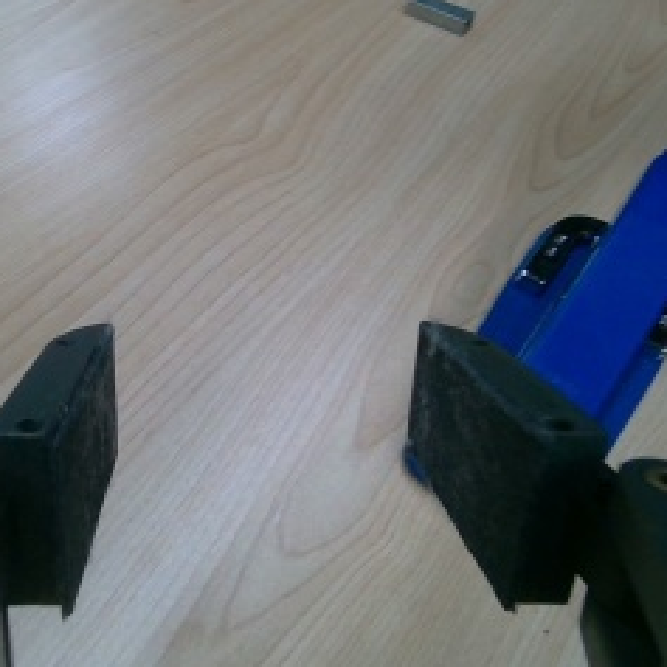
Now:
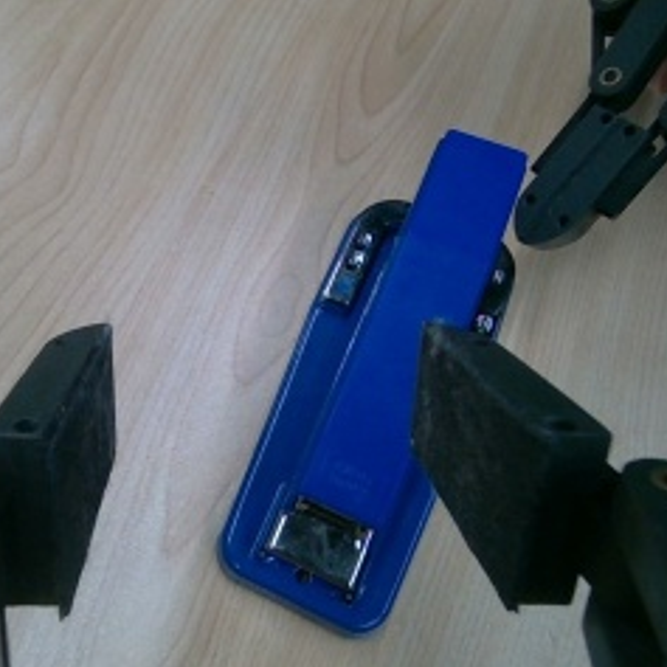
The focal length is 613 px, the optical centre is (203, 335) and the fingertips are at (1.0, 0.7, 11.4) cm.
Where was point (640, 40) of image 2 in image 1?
out of view
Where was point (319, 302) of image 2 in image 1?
[514, 281]
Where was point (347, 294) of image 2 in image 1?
[543, 276]
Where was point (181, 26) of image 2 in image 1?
[404, 67]
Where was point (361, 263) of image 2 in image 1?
[556, 256]
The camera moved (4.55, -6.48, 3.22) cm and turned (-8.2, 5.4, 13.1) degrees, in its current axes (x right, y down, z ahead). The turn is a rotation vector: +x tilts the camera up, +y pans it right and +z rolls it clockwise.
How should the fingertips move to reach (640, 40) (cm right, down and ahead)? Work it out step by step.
In image 1: out of view, so can't triangulate
Depth: about 16.2 cm
Right of the camera: about 11.7 cm
Down from the camera: about -7.9 cm
Offset = (right, down, depth) - fingertips = (11.7, -7.9, 16.2) - (1.0, 0.7, 11.4) = (10.7, -8.6, 4.8) cm
Is that point where the fingertips would close? no
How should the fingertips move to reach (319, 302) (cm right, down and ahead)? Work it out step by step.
In image 1: (514, 281)
Lens distortion: small
With the camera's turn undone = (514, 281) rotated by (8.2, -5.4, -13.1) degrees = (423, 133)
Parallax in y = 133 - 302 = -169 px
Pixels from centre = 133 - 335 = -202 px
Depth = (focal length * move down - pixels from centre * move ahead) / parallax = (613 * (-6.48) - (-202) * 3.22) / (-169) = (-3972.24 - (-650.44)) / (-169) = -3321.8 / (-169) = 19.7 cm
Right of the camera = (x - centre x) * depth / focal length = (319 - 203) * 19.7 / 613 = 3.7 cm
Down from the camera = (y - centre y) * depth / focal length = (302 - 335) * 19.7 / 613 = -1.1 cm
Offset = (right, down, depth) - fingertips = (3.7, -1.1, 19.7) - (1.0, 0.7, 11.4) = (2.7, -1.8, 8.3) cm
Is that point where the fingertips would close? no
